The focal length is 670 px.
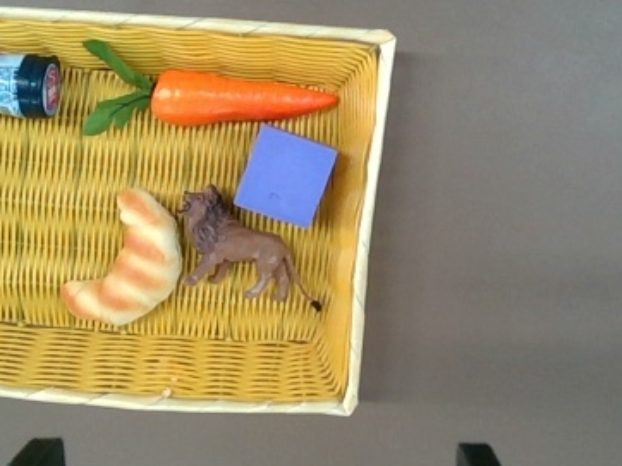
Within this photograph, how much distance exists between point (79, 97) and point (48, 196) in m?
0.087

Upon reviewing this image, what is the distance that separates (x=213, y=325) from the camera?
563 mm

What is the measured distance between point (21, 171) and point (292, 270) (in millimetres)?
238

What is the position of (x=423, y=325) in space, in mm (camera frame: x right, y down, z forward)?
(96, 79, 571)

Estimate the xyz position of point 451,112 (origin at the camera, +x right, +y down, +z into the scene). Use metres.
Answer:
(0.115, -0.099, 0.542)

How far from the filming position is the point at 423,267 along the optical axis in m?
0.562

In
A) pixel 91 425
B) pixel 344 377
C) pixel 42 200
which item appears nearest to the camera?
pixel 344 377

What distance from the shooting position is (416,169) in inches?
21.61

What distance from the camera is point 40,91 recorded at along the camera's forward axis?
1.609 ft

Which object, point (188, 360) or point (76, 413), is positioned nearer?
point (188, 360)

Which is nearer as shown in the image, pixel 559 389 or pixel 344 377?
pixel 344 377

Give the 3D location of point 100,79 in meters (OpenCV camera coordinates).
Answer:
(-0.169, -0.123, 0.531)

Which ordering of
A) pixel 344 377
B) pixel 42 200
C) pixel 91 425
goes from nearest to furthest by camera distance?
pixel 344 377 → pixel 42 200 → pixel 91 425

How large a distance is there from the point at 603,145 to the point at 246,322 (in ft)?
1.090

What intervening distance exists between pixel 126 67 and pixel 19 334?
24.0 cm

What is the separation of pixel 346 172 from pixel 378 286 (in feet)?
0.353

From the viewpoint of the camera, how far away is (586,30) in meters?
0.532

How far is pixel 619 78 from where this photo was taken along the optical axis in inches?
21.18

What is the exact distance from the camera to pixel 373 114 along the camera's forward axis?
483mm

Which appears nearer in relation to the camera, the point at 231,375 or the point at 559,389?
the point at 231,375

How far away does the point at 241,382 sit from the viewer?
0.531 m

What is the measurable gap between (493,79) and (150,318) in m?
0.346

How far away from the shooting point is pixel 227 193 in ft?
1.795
